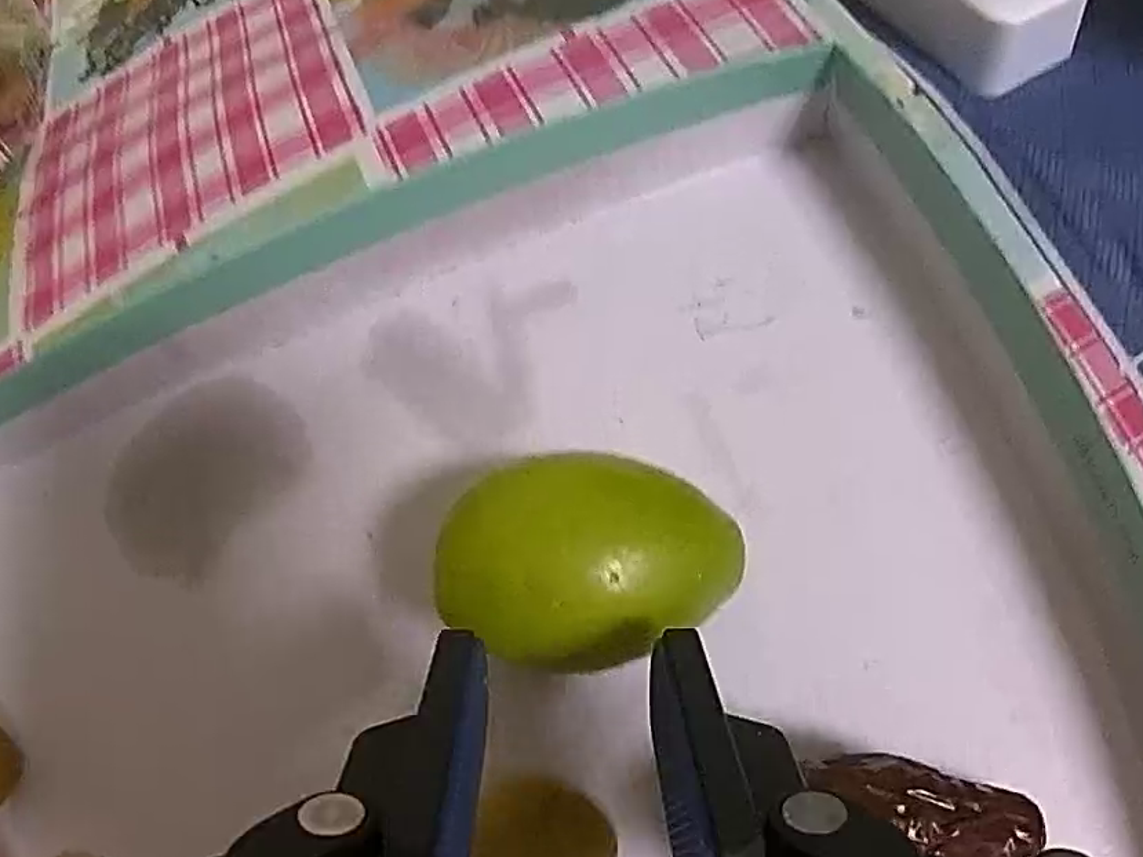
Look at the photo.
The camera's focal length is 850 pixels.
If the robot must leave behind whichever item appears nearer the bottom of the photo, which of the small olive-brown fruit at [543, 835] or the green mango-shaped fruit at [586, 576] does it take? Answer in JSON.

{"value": "the green mango-shaped fruit"}

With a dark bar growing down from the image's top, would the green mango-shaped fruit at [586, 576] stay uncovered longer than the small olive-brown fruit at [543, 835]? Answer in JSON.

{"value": "no"}

